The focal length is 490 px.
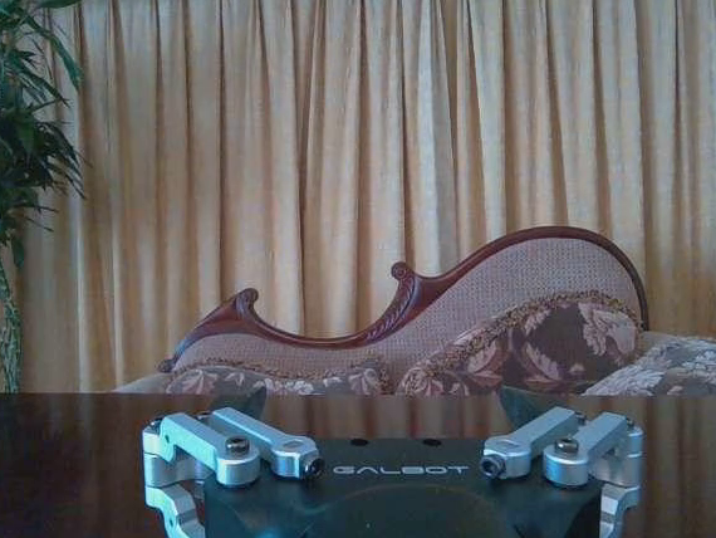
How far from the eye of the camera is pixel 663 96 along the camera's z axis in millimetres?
2143

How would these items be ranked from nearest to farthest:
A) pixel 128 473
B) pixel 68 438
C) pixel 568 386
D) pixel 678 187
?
pixel 128 473 → pixel 68 438 → pixel 568 386 → pixel 678 187

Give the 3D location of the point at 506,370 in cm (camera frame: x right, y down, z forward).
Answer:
(42.3, 28.8, 138.7)

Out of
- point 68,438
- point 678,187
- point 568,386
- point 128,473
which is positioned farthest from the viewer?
point 678,187

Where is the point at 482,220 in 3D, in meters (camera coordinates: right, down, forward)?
(0.568, -0.219, 2.241)

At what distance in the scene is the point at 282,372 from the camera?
158.7 cm

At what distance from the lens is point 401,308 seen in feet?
5.698

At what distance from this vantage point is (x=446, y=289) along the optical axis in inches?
67.66

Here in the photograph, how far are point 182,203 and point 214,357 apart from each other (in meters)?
1.009

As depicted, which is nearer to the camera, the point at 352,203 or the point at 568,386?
the point at 568,386

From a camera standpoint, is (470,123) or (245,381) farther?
(470,123)

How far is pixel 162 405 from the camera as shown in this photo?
0.528 m

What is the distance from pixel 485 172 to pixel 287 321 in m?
1.133

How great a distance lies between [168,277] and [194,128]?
0.727 metres

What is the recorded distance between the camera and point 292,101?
2.290 meters

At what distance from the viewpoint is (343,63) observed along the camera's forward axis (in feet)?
7.532

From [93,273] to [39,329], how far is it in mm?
408

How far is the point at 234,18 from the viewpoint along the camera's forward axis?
7.740ft

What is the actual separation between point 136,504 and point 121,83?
2.576 meters

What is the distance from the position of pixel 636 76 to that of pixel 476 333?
1.509 meters

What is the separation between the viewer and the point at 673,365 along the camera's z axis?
121.3cm

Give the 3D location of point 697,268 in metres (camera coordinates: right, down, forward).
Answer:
(1.495, -0.003, 2.140)

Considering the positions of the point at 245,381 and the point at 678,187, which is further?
the point at 678,187
